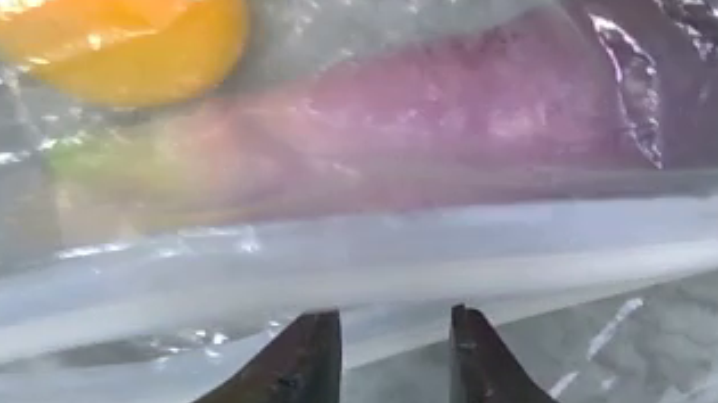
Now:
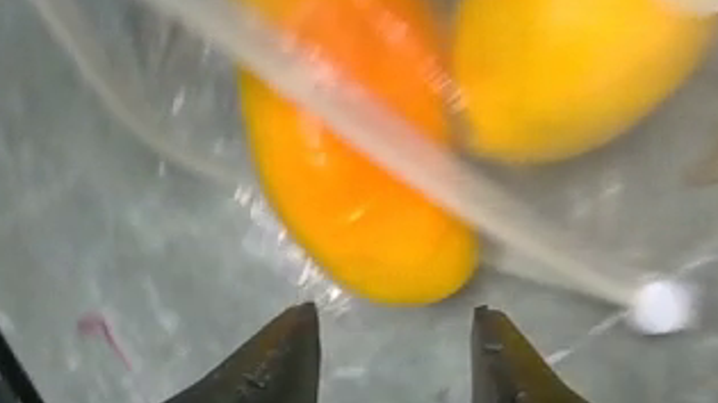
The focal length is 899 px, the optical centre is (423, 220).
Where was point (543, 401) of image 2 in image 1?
on the gripper
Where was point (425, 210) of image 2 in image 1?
hidden
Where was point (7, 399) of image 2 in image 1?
out of view
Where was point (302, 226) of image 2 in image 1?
out of view
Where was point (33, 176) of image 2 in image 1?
out of view
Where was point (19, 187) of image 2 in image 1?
out of view
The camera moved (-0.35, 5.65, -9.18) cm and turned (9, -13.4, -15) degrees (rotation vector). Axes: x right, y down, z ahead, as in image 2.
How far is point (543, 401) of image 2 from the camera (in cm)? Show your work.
Same point in image 1: it moves with the camera, so can't triangulate
Estimated depth: about 10.1 cm
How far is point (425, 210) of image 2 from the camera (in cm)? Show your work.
Same point in image 1: hidden, so can't triangulate
Estimated depth: about 25.2 cm
